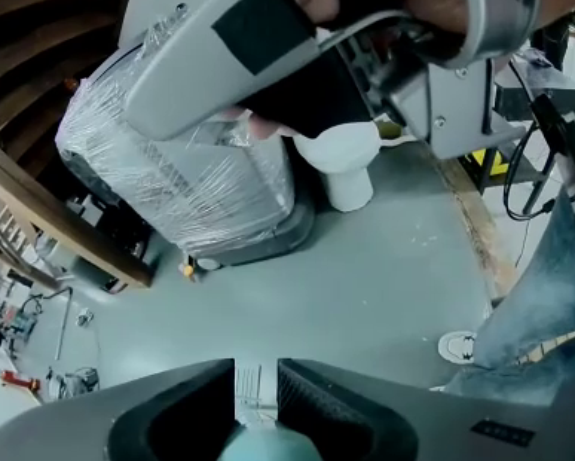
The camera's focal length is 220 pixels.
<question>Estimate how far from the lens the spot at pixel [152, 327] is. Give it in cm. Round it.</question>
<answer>I'd say 118 centimeters.</answer>
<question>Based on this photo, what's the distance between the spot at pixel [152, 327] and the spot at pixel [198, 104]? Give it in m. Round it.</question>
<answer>Approximately 1.52 meters.</answer>
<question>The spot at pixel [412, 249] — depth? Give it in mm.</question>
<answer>It's 985 millimeters away.</answer>
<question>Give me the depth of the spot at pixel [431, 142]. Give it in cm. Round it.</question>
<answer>The camera is 10 centimeters from the spot at pixel [431, 142].</answer>
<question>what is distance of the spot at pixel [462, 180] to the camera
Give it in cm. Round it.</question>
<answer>I'd estimate 111 centimeters.</answer>
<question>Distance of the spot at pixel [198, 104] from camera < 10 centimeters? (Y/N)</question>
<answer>Y</answer>
